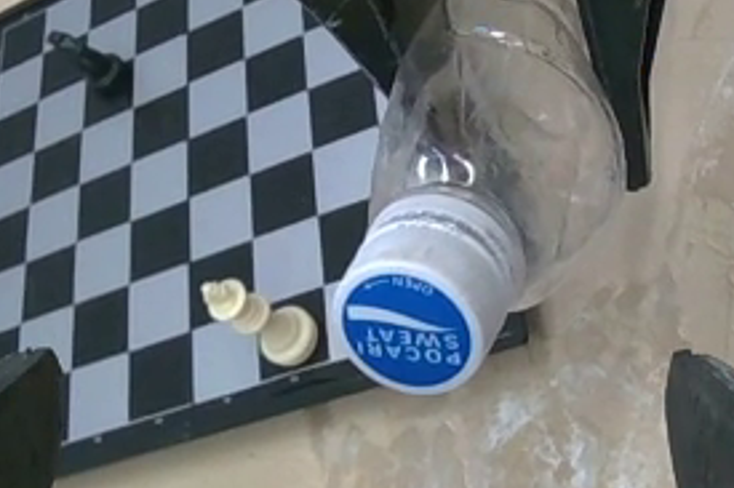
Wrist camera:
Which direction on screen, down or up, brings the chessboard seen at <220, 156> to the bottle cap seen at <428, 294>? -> Down
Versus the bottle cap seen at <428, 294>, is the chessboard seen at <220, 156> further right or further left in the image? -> Left
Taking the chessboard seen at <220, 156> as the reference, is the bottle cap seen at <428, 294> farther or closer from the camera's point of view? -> Closer
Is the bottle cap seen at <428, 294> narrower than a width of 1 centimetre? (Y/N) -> N
